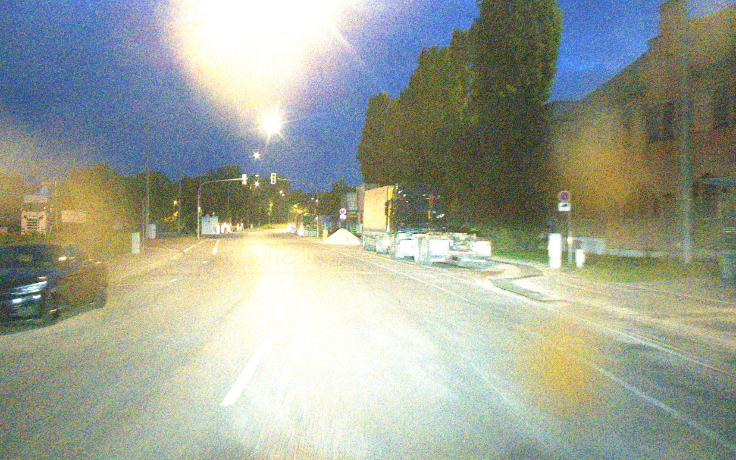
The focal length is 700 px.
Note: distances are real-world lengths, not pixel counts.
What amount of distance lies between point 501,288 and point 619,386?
12081mm

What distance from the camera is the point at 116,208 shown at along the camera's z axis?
207 feet

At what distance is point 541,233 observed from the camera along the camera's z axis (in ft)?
125

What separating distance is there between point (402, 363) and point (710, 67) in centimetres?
2142

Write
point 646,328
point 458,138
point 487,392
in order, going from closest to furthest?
1. point 487,392
2. point 646,328
3. point 458,138

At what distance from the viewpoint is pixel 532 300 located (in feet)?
51.7

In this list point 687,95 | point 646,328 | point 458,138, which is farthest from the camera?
point 458,138

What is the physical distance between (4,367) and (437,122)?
4156 cm

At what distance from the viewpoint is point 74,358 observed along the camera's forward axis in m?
9.10

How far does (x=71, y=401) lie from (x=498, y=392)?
160 inches

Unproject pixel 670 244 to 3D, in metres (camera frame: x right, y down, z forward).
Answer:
(11.97, 0.56, 27.36)

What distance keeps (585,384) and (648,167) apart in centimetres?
2449

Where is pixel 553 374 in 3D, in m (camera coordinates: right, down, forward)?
(2.04, 1.51, 7.62)

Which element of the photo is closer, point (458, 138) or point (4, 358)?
point (4, 358)

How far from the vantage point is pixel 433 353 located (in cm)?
880

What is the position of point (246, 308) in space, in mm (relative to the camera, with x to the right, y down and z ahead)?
(-2428, 1494, 14005)

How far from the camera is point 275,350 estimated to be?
29.3ft

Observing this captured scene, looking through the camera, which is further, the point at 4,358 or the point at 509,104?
the point at 509,104

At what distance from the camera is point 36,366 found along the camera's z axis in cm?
859

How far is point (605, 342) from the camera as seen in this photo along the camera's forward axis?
9986 millimetres

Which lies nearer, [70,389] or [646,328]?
[70,389]

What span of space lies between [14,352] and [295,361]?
431 centimetres

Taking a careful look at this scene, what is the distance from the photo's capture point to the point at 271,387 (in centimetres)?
682
